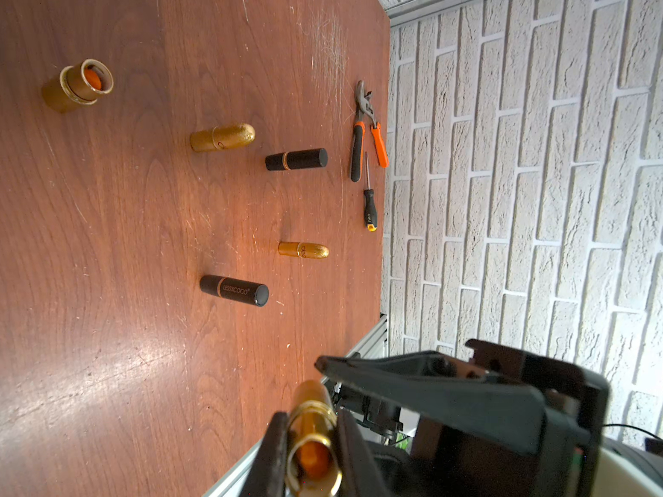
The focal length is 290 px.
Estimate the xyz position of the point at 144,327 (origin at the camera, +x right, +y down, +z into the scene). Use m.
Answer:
(-0.166, 0.065, 0.243)

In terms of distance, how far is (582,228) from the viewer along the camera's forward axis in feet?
2.009

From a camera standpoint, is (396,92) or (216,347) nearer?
(216,347)

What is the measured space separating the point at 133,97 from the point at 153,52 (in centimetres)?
4.3

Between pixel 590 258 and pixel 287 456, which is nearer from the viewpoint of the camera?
pixel 287 456

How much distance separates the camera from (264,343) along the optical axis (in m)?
0.387

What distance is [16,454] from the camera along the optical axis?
0.572 feet

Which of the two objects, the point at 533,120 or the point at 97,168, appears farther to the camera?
the point at 533,120

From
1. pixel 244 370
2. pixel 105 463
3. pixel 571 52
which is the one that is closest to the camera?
pixel 105 463

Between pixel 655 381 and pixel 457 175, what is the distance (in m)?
0.533

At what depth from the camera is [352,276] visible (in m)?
0.623

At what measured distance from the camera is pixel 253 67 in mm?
335

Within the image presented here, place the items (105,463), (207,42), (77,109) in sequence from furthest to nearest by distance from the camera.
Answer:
(207,42)
(105,463)
(77,109)

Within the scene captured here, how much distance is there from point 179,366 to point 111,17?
0.280 metres

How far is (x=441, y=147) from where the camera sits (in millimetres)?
723

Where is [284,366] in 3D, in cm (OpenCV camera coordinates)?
(-7.3, 16.9, 43.0)

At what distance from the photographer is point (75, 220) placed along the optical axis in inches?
7.71

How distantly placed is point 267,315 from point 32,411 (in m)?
0.238

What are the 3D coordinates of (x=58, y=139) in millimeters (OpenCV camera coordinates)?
(-186, -69, 186)

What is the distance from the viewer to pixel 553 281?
648 millimetres

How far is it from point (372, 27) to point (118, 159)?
1.922ft

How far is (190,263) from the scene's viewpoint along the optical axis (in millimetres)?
278

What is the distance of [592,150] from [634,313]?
0.305 m
